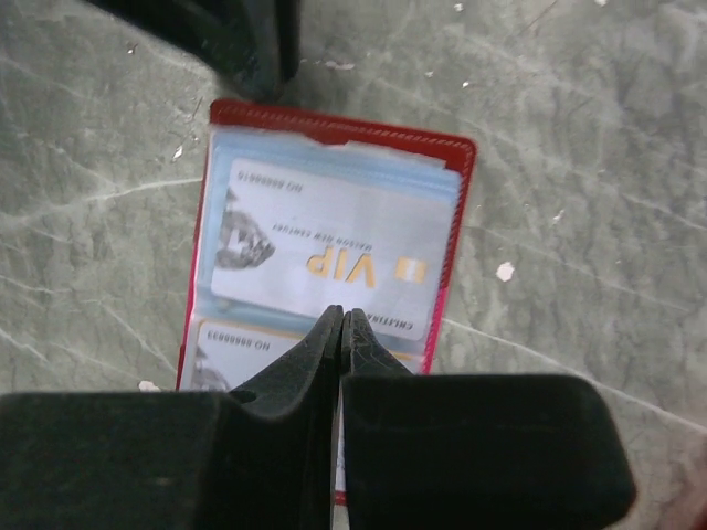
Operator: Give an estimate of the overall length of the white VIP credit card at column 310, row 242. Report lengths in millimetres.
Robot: 85 mm.
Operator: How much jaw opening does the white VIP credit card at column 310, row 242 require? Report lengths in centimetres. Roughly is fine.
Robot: 5 cm.
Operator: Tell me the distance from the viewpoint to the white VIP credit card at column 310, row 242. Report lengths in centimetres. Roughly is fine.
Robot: 16 cm.
